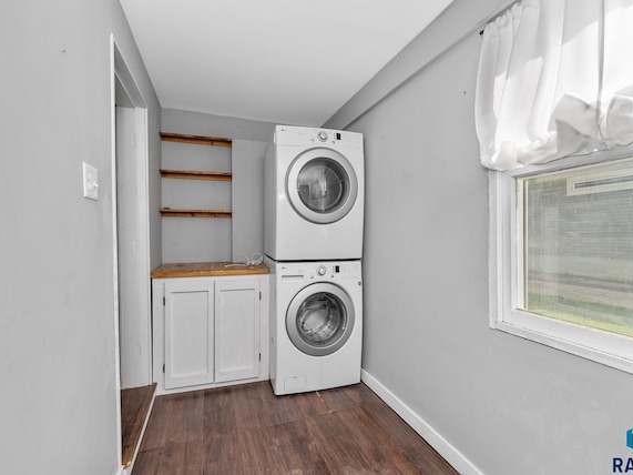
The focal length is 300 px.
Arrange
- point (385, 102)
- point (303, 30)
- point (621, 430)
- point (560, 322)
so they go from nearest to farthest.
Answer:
1. point (621, 430)
2. point (560, 322)
3. point (303, 30)
4. point (385, 102)

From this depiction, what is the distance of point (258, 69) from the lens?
7.06 feet

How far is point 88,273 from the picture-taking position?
106cm

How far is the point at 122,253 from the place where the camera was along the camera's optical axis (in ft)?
6.48

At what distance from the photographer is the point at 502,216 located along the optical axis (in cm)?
137

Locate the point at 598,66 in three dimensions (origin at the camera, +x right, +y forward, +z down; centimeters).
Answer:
(88, 97, -54)

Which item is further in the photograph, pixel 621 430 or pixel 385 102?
pixel 385 102

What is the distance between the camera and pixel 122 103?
1.94 meters

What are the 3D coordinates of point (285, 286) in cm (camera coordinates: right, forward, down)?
(-24, 224, 37)

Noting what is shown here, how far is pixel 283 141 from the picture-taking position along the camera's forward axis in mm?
2212

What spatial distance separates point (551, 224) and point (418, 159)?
839 millimetres

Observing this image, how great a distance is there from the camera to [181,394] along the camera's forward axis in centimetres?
223

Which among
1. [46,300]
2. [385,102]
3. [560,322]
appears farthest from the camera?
[385,102]

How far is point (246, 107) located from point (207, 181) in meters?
0.81

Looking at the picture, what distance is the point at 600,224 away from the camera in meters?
1.06

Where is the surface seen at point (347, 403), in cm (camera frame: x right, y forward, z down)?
(22, 217, 119)

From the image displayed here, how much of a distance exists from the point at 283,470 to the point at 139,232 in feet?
5.53

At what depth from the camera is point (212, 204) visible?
3004mm

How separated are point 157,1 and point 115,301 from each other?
150 centimetres

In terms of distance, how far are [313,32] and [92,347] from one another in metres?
1.93

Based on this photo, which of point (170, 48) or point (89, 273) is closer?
point (89, 273)

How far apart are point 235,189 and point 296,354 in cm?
166

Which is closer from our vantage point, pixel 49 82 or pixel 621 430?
pixel 49 82
